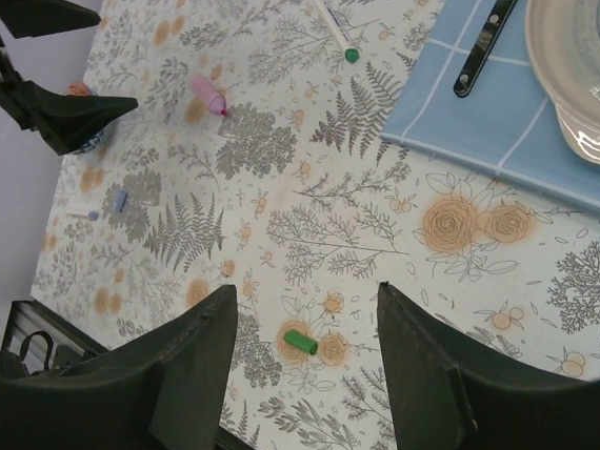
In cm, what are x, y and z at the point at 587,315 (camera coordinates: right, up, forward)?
(17.4, -5.5, 24.2)

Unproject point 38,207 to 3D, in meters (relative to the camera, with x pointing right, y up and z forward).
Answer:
(-0.490, 0.032, 0.782)

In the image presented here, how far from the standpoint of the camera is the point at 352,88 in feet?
1.266

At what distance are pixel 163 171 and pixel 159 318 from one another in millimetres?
191

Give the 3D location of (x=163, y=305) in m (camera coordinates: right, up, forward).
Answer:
(-0.165, -0.098, 0.503)

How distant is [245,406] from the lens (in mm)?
394

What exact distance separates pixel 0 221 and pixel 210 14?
53.0 cm

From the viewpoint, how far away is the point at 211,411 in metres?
0.108

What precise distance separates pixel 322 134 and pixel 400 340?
0.314 metres

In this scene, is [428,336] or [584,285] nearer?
[428,336]

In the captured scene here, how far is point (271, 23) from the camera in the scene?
1.556 ft

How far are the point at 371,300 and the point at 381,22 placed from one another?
0.250 m

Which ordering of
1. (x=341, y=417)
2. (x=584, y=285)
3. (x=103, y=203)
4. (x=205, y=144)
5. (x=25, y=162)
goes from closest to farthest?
(x=584, y=285), (x=341, y=417), (x=205, y=144), (x=103, y=203), (x=25, y=162)

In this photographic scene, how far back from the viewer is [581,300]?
0.805 ft

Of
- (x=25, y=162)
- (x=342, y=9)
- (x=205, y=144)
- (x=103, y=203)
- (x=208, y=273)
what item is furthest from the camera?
(x=25, y=162)

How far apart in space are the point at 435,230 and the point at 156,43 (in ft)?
1.742

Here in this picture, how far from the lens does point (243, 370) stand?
404mm

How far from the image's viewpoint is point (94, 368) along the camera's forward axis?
0.073 meters

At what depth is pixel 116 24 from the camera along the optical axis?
73.3 centimetres

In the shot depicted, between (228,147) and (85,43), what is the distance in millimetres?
528

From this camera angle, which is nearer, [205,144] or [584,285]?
[584,285]

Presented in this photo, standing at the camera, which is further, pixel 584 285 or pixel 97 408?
pixel 584 285

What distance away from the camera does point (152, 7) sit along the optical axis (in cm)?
66.1
